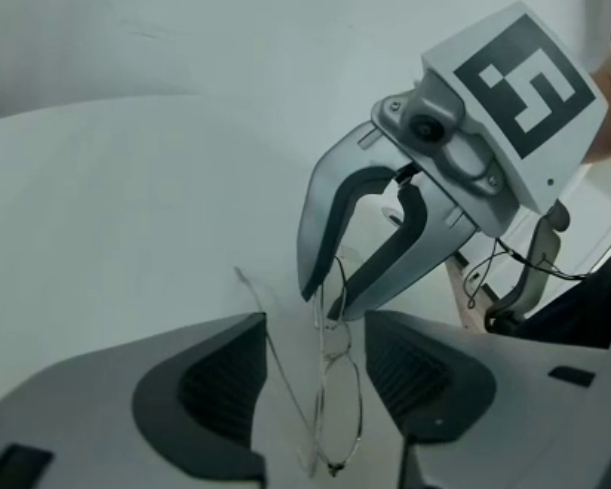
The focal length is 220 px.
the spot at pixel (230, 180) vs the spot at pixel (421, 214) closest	the spot at pixel (421, 214)
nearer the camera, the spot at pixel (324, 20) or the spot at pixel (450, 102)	the spot at pixel (450, 102)
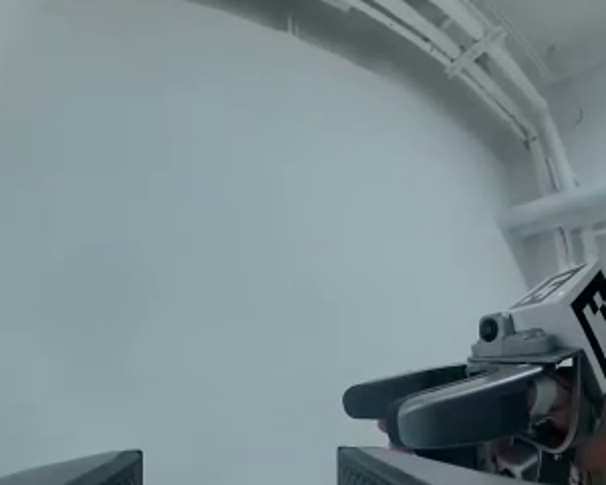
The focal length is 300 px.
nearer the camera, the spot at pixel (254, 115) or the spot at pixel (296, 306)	the spot at pixel (296, 306)
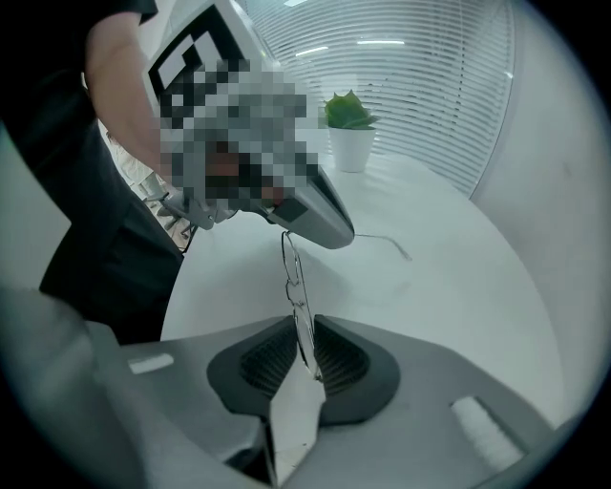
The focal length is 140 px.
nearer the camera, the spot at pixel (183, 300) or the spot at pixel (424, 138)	the spot at pixel (183, 300)
